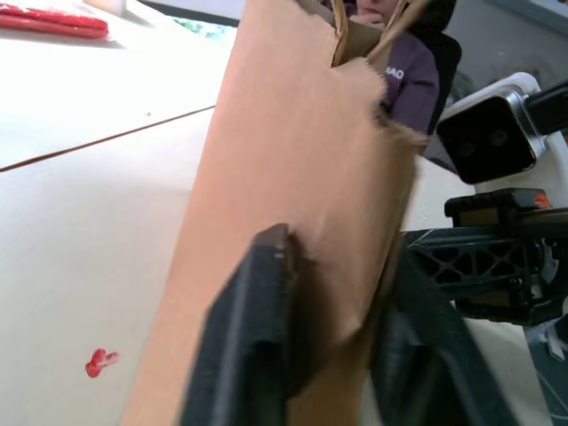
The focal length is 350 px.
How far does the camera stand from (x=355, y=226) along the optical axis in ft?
0.224

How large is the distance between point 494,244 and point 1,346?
0.668ft

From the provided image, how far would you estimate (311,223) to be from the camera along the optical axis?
0.273 feet

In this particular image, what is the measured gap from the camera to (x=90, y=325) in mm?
161

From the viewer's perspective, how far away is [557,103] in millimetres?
155

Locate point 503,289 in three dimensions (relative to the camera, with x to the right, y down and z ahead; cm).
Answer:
(9.5, 3.3, 15.0)

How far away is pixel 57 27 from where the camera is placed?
395mm

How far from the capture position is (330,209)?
0.077 m

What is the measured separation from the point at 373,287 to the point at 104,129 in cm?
29.4

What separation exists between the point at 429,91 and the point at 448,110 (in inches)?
35.88

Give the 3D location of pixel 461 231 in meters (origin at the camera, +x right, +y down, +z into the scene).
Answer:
(0.072, 0.007, 0.141)

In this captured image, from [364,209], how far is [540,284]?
12.8 cm

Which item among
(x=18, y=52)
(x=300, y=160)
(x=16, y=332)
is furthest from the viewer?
(x=18, y=52)

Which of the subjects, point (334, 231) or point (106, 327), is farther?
point (106, 327)

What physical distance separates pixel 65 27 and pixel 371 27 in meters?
0.458

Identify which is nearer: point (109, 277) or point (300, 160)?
point (300, 160)

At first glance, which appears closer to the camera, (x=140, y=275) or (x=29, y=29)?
(x=140, y=275)

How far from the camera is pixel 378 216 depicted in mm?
64

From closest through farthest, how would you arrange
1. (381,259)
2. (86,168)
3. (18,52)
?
1. (381,259)
2. (86,168)
3. (18,52)

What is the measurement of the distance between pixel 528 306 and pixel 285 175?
0.124 metres

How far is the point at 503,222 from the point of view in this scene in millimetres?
151

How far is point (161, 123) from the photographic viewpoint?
0.337m

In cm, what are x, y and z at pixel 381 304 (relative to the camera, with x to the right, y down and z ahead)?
(1.8, 1.7, 6.4)
